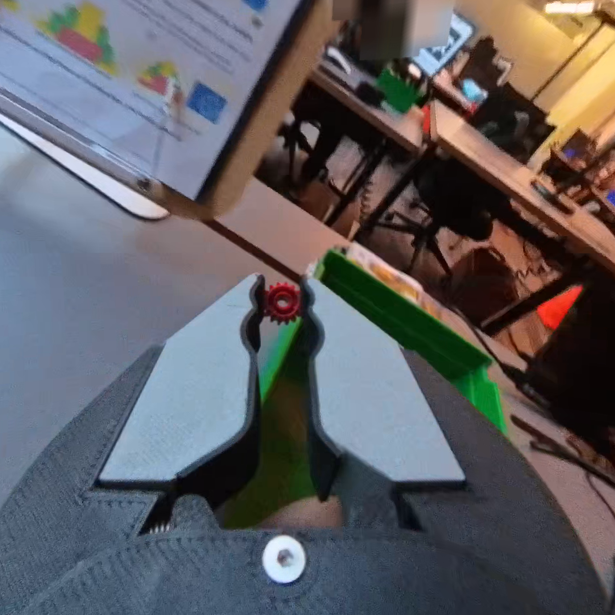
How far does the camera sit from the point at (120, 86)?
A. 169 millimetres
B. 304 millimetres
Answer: B
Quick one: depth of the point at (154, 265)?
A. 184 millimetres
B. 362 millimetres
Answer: B
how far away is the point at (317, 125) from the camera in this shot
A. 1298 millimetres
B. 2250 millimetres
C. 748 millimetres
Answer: B
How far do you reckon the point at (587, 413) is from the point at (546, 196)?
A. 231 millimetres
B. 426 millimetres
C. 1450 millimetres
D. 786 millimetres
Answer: C
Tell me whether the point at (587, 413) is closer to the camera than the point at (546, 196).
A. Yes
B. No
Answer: A
